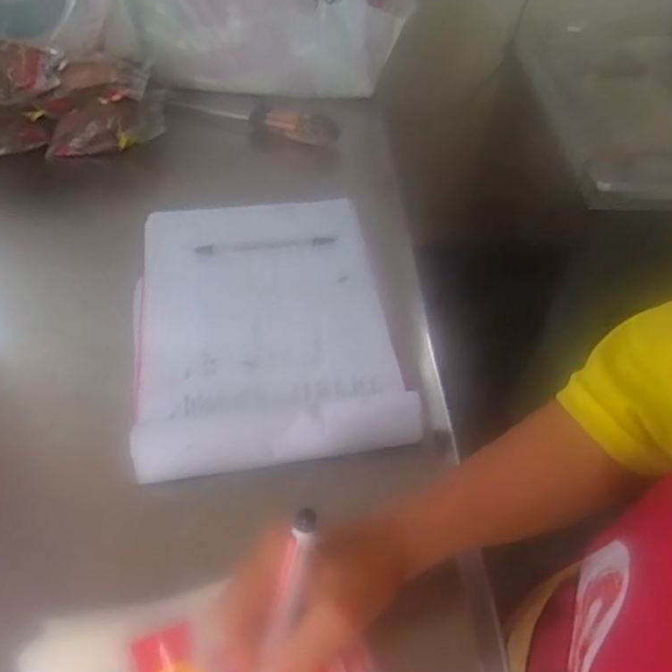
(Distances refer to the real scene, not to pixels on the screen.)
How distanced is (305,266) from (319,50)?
0.353 m

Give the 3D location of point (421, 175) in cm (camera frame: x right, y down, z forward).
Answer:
(19.4, -36.0, 139.7)

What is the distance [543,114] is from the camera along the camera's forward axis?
1.325 metres

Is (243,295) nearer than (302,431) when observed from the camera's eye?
No

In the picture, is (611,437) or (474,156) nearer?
(611,437)

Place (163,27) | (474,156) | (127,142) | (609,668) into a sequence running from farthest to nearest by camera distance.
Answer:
(474,156), (163,27), (127,142), (609,668)

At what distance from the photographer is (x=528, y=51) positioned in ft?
3.942

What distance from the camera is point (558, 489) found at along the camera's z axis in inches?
13.95

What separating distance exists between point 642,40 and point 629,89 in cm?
11.0

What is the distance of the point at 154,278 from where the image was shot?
595mm

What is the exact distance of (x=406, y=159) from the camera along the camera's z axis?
1357 mm

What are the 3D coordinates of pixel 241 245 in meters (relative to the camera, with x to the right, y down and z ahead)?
(-0.094, -0.090, 0.618)

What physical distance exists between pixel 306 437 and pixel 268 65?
567 mm

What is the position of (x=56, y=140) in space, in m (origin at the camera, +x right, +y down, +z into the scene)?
(-0.331, -0.231, 0.741)

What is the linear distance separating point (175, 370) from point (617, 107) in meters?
1.207

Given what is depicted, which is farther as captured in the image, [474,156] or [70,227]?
[474,156]

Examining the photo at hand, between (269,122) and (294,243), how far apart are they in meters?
0.238

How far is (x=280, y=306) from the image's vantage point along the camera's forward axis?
56.6cm

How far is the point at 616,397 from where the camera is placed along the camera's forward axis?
0.352m

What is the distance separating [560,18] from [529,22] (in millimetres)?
59

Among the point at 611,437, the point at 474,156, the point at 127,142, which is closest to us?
the point at 611,437

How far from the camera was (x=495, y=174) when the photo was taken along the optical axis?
143.7 cm

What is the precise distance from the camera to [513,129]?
135.1 centimetres
